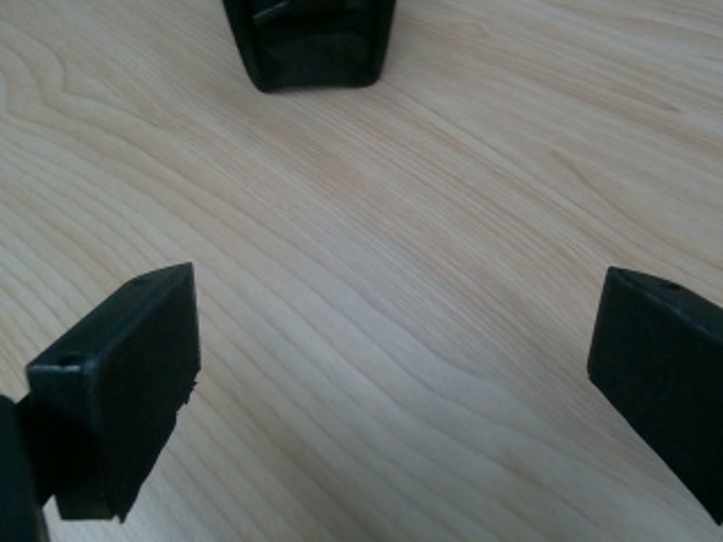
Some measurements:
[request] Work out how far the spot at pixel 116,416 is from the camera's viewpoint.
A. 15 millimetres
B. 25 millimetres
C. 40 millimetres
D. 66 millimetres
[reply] D. 66 millimetres
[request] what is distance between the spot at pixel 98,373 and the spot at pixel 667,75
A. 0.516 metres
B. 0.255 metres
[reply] B. 0.255 metres
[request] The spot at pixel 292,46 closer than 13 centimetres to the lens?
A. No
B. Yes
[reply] A. No
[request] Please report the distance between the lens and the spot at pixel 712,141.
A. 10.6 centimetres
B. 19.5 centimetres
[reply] B. 19.5 centimetres
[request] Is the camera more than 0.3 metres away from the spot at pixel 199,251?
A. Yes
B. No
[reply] B. No
